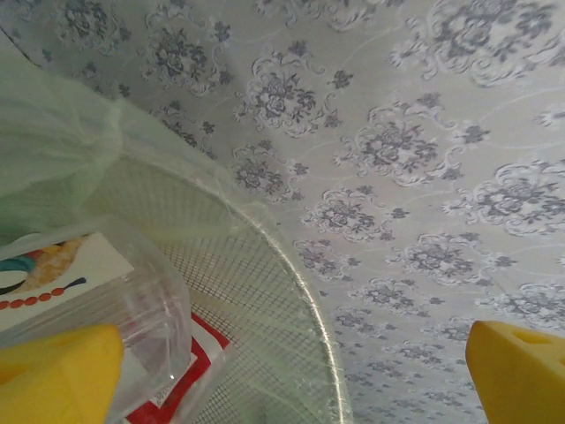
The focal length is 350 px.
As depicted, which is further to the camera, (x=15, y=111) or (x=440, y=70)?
(x=440, y=70)

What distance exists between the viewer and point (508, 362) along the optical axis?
0.076m

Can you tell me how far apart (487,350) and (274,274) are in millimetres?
92

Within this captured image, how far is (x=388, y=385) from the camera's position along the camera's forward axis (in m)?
0.520

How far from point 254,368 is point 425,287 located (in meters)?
0.202

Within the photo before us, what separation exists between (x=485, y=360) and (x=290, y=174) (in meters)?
0.227

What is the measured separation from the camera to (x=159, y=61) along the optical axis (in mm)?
269

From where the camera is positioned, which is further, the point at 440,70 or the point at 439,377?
the point at 439,377

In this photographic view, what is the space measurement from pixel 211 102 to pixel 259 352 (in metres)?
0.191

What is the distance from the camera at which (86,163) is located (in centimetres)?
9.0

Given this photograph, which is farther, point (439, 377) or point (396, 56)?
point (439, 377)

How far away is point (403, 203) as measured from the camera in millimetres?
267

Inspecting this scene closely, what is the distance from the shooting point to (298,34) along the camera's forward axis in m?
0.210

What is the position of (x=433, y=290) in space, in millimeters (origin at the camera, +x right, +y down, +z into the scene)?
(138, 73, 323)

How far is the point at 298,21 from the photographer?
20.4cm

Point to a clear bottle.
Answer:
[132, 300]

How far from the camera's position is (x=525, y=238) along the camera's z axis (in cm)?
24.2

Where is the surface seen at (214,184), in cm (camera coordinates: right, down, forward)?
(-2.4, -1.0, 11.7)
